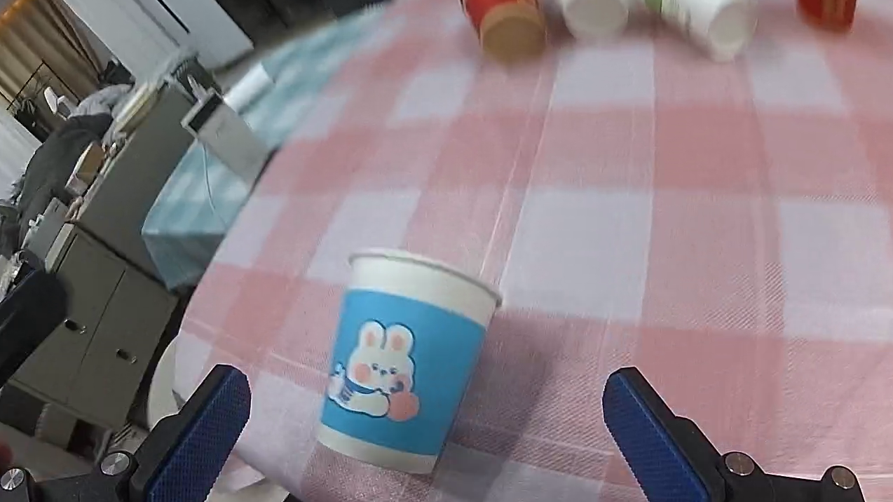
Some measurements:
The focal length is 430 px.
<question>What would you say the width of the blue-and-white cartoon cup near <416, 317> is (millimetres)? Tell me briefly.</question>
<answer>Approximately 55 millimetres.</answer>
<question>Say how far the adjoining teal checked cloth near <202, 197> is from the blue-and-white cartoon cup near <416, 317>. (in millimetres) Tell me briefly.</question>
<answer>My estimate is 714 millimetres.</answer>
<question>Please tell me whether the adjoining teal checked cloth near <202, 197> or the blue-and-white cartoon cup near <416, 317> is farther from the camera. Tell me briefly.</question>
<answer>Farther: the adjoining teal checked cloth</answer>
